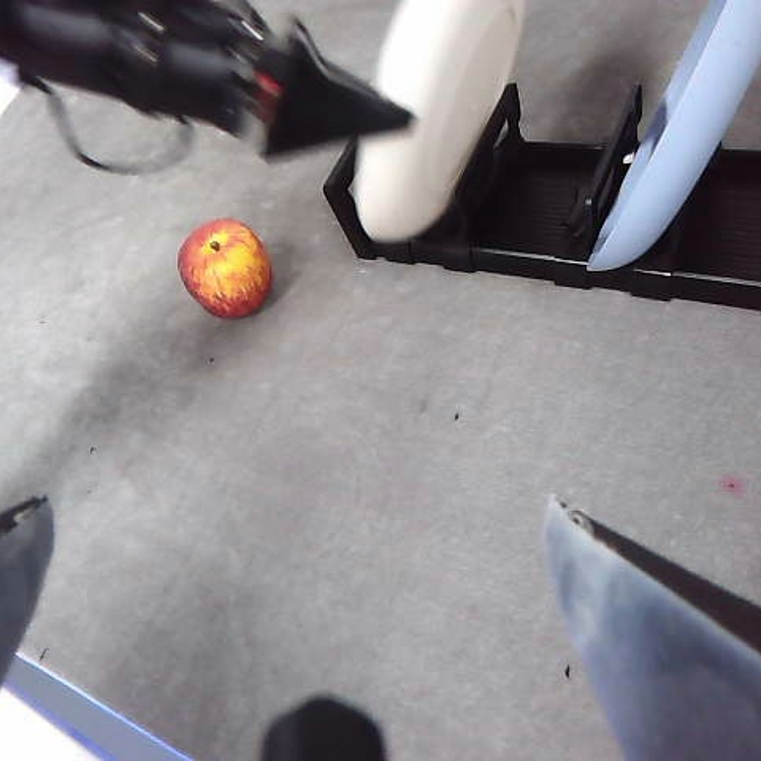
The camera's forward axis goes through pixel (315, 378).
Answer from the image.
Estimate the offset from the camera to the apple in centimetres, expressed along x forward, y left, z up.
(54.4, 7.0, 9.2)
